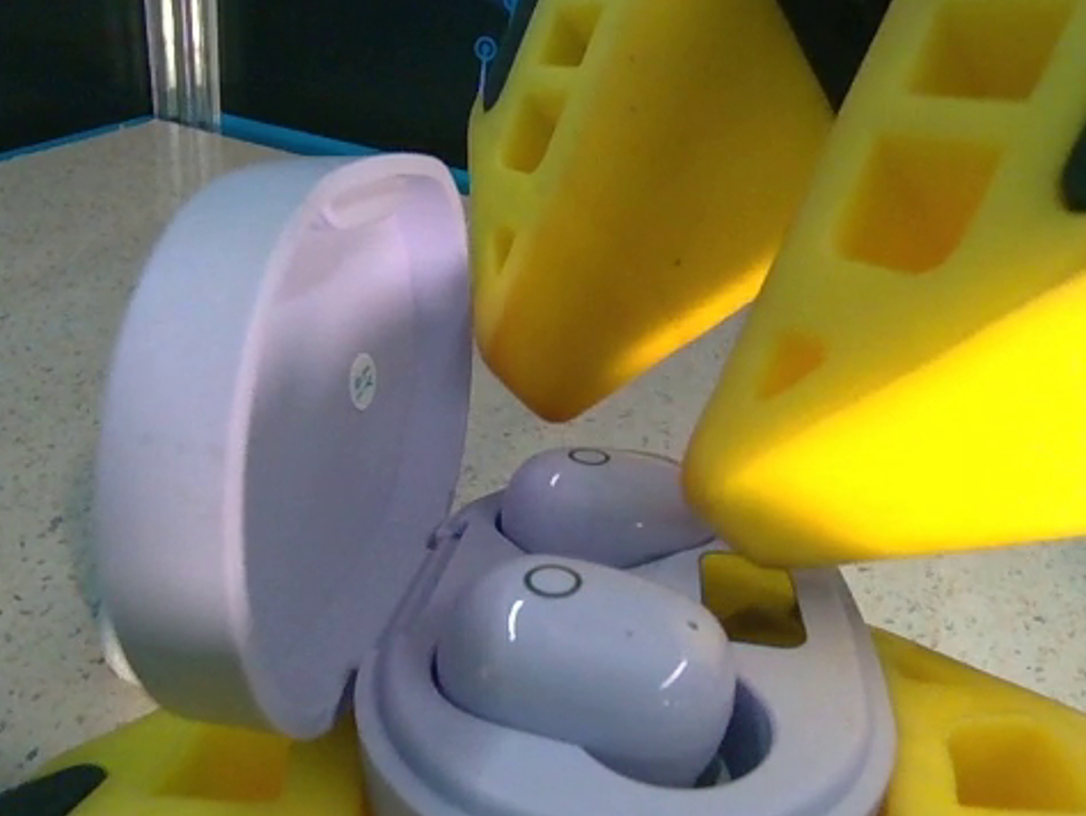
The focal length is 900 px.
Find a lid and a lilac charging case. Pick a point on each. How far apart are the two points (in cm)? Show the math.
Lid: at (282, 438), depth: about 6.0 cm
Lilac charging case: at (798, 773), depth: about 5.5 cm
Gap across the image: about 4.0 cm
Depth gap = 6.0 - 5.5 = 0.5 cm
Total distance = sqrt(gap across the image^2 + depth gap^2) = sqrt(4.0^2 + 0.5^2) = 4.0 cm
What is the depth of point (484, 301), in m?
0.097
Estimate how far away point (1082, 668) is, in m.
0.310
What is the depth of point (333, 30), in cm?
69.6
